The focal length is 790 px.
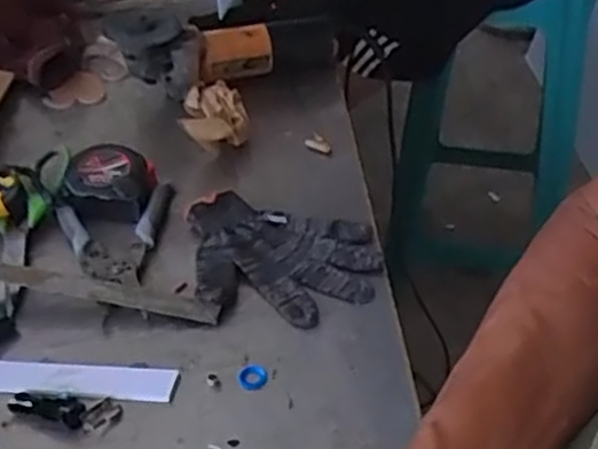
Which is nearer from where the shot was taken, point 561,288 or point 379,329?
point 561,288

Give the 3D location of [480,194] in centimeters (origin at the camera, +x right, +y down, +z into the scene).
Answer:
(45.9, -7.2, 201.1)

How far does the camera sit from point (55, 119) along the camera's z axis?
0.956 meters

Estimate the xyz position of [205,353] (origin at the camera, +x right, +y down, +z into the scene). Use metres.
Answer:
(-0.079, 0.111, 0.669)

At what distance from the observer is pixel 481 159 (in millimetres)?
1972

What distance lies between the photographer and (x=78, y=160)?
2.714ft

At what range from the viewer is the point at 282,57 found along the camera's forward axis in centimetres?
99.4

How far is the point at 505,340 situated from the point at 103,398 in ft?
1.281

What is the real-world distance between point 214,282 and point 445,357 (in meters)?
1.082

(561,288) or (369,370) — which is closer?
(561,288)

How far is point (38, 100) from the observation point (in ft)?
3.210

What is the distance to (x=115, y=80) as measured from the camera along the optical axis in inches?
40.07

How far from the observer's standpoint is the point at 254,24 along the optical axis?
0.991m

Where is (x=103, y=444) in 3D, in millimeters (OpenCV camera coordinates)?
(-152, 172, 603)

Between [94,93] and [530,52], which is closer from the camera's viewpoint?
[94,93]

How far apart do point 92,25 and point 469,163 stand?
1121 mm

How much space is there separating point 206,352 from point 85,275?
0.143m

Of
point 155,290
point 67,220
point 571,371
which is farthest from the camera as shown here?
point 67,220

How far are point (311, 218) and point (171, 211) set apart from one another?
0.469 ft

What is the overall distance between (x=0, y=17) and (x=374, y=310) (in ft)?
2.062

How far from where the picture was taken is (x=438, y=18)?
1.306 meters

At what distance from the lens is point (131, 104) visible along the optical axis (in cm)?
99.4

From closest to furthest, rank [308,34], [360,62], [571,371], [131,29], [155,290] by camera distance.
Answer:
[571,371]
[155,290]
[131,29]
[308,34]
[360,62]
